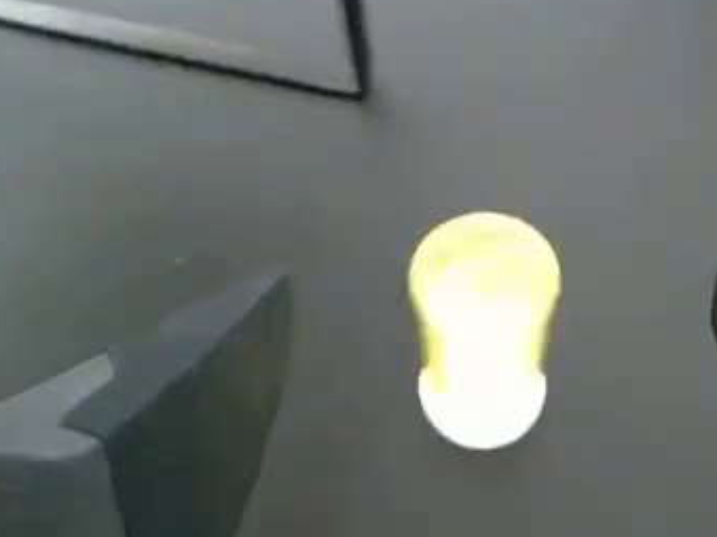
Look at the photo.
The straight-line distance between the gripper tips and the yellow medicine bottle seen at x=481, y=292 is 0.004 m.
